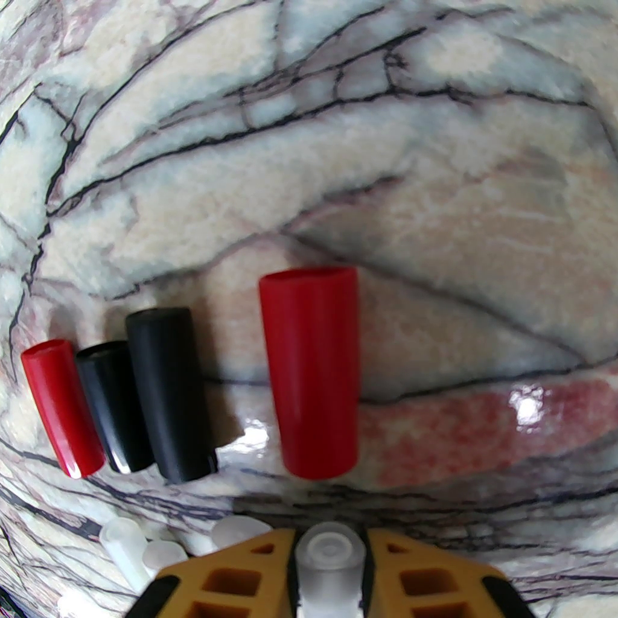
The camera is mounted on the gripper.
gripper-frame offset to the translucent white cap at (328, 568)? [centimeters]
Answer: 0.3 centimeters to the left, 0.2 centimeters down, 1.4 centimeters back
